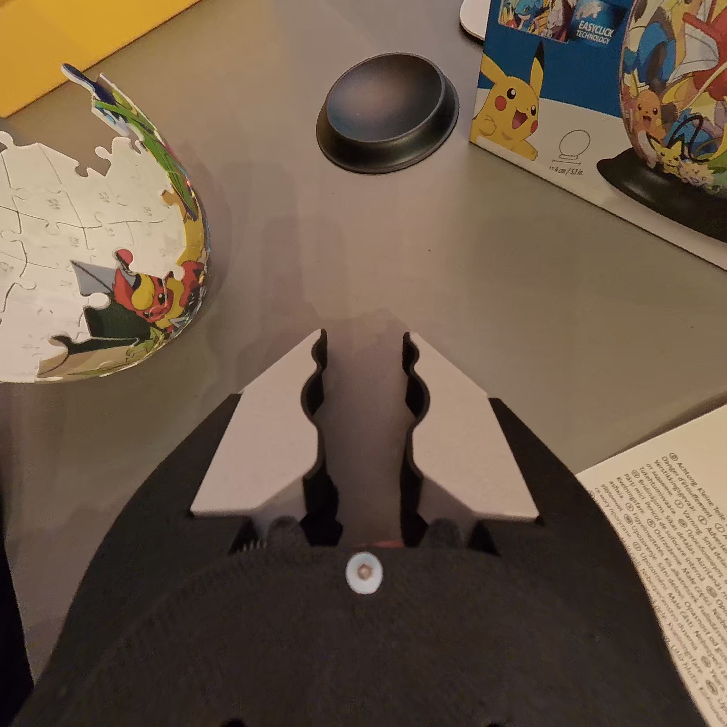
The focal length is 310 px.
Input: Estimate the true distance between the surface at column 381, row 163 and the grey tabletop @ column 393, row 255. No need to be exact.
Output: Approx. 6 cm.
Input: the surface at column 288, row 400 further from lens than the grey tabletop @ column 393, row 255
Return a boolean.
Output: False
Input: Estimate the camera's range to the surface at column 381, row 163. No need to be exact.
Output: Approx. 18 cm.
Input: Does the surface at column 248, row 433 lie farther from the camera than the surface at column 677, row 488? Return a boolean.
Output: False
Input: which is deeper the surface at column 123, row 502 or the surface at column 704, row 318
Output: The surface at column 123, row 502.
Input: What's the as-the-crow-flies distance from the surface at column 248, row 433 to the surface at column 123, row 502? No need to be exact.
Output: Approx. 14 cm.
